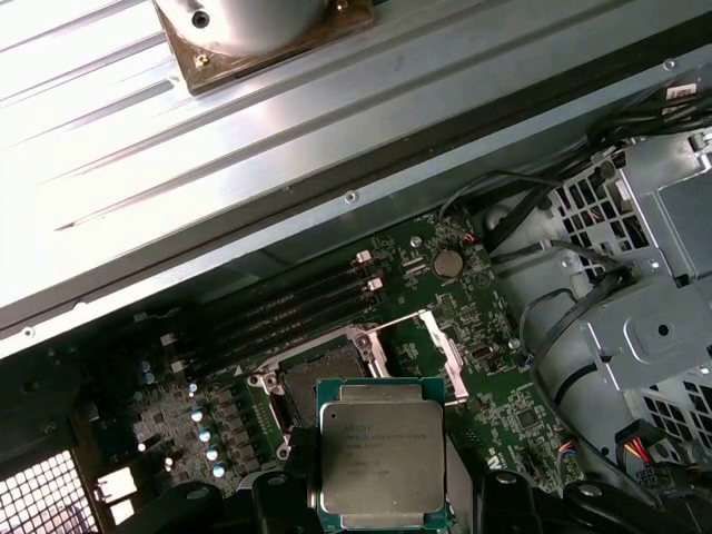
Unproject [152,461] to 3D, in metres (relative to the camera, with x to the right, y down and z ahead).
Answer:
(-0.145, 0.135, 0.312)

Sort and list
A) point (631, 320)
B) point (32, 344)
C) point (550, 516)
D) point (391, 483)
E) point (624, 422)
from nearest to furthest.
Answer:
point (550, 516)
point (391, 483)
point (32, 344)
point (631, 320)
point (624, 422)

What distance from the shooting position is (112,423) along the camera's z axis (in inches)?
12.34

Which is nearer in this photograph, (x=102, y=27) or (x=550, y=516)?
(x=550, y=516)

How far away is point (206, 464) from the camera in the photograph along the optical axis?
0.312 m

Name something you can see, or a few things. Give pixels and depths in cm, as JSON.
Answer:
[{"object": "cpu", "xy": [382, 450], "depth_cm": 14.9}, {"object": "cover", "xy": [436, 350], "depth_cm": 31.5}]

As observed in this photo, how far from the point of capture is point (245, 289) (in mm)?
318

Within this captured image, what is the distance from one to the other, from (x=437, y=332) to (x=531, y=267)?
3.53 inches

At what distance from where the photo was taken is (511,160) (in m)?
0.275

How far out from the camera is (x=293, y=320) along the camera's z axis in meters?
0.317

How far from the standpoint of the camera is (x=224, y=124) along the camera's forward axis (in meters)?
0.329

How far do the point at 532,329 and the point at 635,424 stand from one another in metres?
0.087

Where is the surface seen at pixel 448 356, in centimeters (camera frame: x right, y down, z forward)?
(6.5, 5.9, 31.0)

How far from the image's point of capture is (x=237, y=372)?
12.45 inches

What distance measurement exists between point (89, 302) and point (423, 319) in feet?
0.694

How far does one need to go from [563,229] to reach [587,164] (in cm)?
6.5

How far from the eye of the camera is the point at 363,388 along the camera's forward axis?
15.9cm
